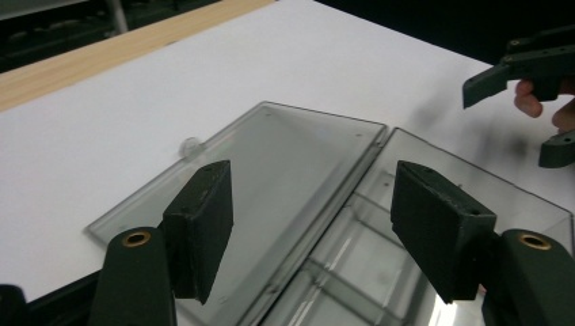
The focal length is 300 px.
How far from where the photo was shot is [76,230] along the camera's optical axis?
0.19 meters

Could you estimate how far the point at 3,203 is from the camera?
0.635ft

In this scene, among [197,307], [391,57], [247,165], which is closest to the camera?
[197,307]

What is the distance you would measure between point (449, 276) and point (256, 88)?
27.6 centimetres

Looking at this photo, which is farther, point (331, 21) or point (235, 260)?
point (331, 21)

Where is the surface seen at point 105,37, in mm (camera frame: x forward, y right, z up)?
(1667, -1043, 718)

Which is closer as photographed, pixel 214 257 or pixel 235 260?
pixel 214 257

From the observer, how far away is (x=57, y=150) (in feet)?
0.75

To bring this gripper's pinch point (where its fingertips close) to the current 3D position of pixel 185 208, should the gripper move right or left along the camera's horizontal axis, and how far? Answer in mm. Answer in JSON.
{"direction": "left", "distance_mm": 34}

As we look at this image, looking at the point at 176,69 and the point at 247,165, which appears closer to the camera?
the point at 247,165

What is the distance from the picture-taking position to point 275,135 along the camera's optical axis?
0.27 meters

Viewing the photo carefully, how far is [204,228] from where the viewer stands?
0.07 meters

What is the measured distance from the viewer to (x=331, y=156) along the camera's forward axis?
0.26 meters

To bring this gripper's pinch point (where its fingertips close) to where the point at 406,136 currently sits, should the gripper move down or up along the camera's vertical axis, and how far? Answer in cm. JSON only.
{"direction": "up", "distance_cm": 2.8}

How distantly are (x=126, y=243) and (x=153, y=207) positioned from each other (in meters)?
0.15

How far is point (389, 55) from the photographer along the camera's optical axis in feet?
1.33

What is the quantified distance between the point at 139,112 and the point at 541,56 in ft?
1.11

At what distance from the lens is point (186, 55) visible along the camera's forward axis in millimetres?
344

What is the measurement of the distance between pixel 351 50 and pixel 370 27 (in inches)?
3.66

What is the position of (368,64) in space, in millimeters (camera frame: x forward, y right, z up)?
(380, 104, 128)

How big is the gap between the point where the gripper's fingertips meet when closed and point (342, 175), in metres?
0.14

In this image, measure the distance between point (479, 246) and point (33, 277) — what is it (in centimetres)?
21.8

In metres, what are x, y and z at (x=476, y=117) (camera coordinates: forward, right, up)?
(0.329, 0.213, 0.051)

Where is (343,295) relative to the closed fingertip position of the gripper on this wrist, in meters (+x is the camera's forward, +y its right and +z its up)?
(0.067, 0.025, -0.074)

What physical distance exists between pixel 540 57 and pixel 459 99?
0.405 feet

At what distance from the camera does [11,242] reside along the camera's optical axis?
17.7cm

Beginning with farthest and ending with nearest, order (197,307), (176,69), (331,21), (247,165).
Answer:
(331,21) → (176,69) → (247,165) → (197,307)
